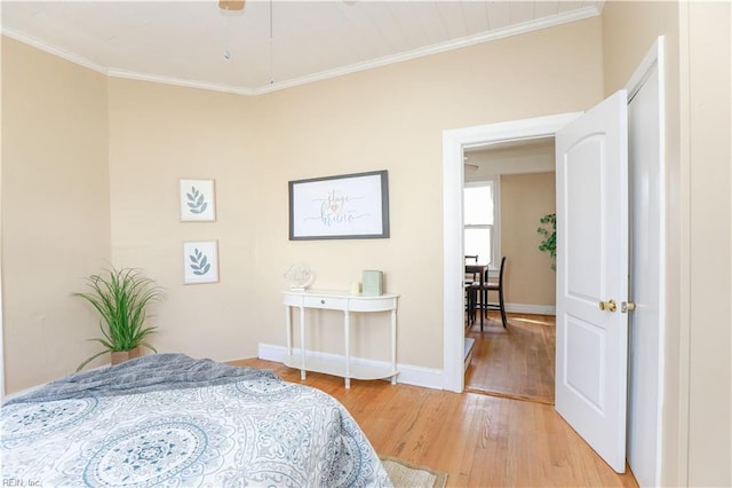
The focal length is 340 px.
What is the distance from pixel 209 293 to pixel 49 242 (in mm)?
1275

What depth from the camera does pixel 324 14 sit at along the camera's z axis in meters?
2.32

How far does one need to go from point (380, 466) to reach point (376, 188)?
82.4 inches

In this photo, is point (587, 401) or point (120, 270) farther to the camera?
point (120, 270)

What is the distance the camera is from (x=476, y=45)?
2.60 m

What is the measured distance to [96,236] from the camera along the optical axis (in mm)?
2965

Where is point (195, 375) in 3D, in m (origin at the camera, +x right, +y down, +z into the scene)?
(-0.78, 0.60, 1.54)

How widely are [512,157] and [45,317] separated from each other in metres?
5.76

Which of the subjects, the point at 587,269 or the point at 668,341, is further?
the point at 587,269

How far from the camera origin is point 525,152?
5145 mm

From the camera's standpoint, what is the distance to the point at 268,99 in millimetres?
3422

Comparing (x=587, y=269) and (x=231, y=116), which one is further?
(x=231, y=116)

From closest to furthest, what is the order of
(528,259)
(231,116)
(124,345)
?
(124,345) < (231,116) < (528,259)

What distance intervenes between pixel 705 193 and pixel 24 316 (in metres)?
4.05

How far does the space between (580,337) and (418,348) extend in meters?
1.21

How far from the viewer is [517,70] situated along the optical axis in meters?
2.48

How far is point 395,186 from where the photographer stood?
9.48ft

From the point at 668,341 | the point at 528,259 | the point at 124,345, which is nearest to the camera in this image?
the point at 668,341

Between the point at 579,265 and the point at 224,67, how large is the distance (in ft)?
10.6

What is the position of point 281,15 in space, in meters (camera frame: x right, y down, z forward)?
(-0.58, -1.57, 2.32)

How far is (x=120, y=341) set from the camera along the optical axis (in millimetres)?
2854

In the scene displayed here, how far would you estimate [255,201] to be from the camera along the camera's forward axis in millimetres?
3490

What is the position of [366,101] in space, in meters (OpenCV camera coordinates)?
(0.01, -1.26, 2.99)
